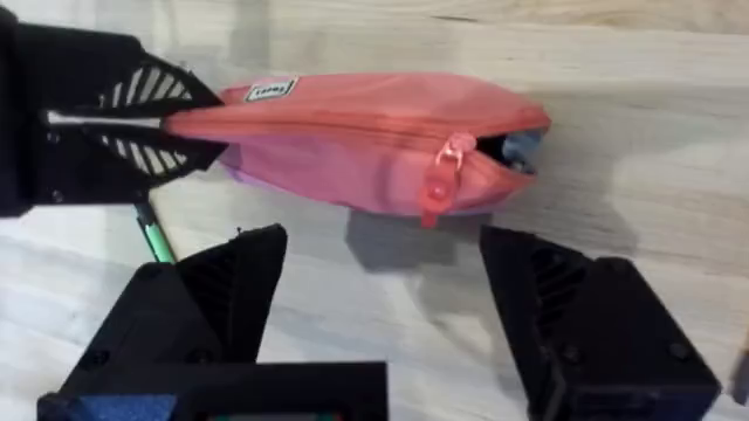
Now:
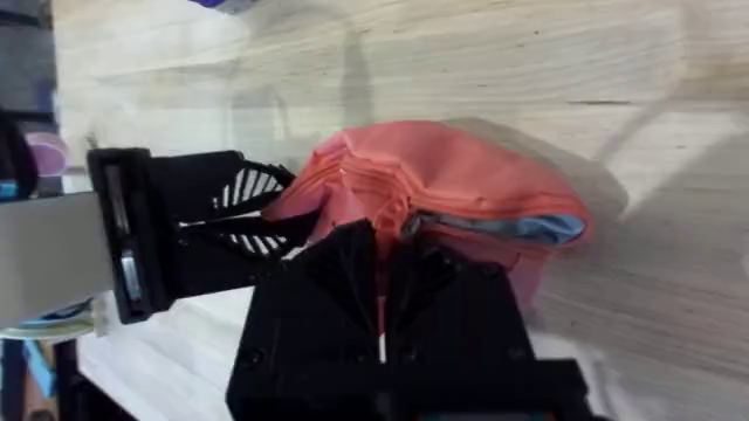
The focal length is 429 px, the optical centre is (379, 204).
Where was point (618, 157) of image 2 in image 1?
[466, 65]
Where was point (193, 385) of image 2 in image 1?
[5, 333]
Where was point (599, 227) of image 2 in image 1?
hidden
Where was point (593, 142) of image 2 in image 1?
[448, 52]
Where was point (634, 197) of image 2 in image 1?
hidden
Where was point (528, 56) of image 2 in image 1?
out of view
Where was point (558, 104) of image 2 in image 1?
[422, 18]
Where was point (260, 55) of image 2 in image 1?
out of view
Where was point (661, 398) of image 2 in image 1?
hidden
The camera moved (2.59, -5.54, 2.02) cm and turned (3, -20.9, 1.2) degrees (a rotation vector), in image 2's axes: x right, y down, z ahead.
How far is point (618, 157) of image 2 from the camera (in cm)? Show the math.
Same point in image 1: (466, 65)
Lens distortion: small
With the camera's turn undone = (466, 65) rotated by (-3, 20.9, -1.2) degrees = (644, 66)
Shift in y = 66 - 157 = -91 px
Pixels from centre = 66 - 204 = -138 px
Depth = (focal length * move down - pixels from centre * move ahead) / shift = (429 * (-5.54) - (-138) * 2.02) / (-91) = (-2376.66 - (-278.76)) / (-91) = -2097.9 / (-91) = 23.1 cm
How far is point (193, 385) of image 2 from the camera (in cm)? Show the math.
Same point in image 1: (5, 333)
Lens distortion: small
With the camera's turn undone = (5, 333) rotated by (-3, 20.9, -1.2) degrees = (220, 335)
Shift in y = 335 - 385 = -50 px
Pixels from centre = 335 - 204 = 131 px
Depth = (focal length * move down - pixels from centre * move ahead) / shift = (429 * (-5.54) - 131 * 2.02) / (-50) = (-2376.66 - 264.62) / (-50) = -2641.28 / (-50) = 52.8 cm
